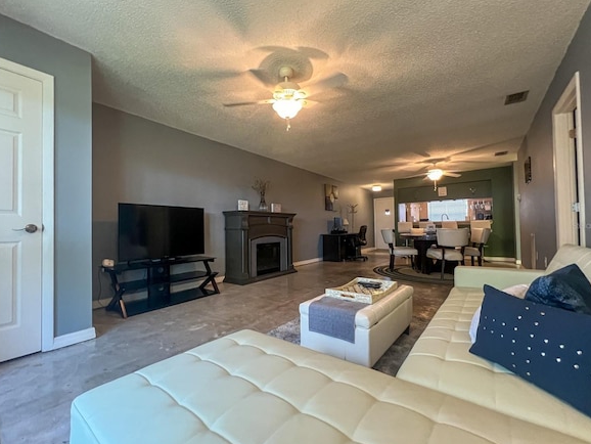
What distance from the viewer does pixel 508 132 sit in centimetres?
461

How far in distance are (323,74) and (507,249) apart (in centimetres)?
724

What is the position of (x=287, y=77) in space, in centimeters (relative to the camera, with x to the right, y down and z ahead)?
(-8, -139, 261)

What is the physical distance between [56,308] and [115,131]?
2300 millimetres

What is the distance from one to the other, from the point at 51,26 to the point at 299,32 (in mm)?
1926

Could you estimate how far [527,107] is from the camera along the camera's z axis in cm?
369

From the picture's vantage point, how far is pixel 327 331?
189cm

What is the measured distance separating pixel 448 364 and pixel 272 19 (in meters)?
2.37

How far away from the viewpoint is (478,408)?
845 millimetres

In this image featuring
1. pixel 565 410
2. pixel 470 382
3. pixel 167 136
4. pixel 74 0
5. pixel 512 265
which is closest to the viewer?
pixel 565 410

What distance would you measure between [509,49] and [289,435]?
10.9ft

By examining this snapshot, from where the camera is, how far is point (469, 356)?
1189 millimetres

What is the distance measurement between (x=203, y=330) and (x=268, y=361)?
5.35ft

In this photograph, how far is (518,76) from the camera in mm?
2921

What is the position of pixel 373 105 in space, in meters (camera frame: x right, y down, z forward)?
(0.98, -1.46, 3.48)

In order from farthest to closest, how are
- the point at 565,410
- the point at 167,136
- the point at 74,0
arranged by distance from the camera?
the point at 167,136 → the point at 74,0 → the point at 565,410

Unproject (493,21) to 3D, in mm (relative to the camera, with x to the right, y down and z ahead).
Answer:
(1488, -1509, 2131)

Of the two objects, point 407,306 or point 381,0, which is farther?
point 407,306

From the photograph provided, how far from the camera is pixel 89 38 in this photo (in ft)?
7.07

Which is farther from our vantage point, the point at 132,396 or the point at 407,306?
the point at 407,306

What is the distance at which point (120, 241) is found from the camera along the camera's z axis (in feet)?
10.1

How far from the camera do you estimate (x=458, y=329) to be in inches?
58.6

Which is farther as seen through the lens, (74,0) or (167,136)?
(167,136)
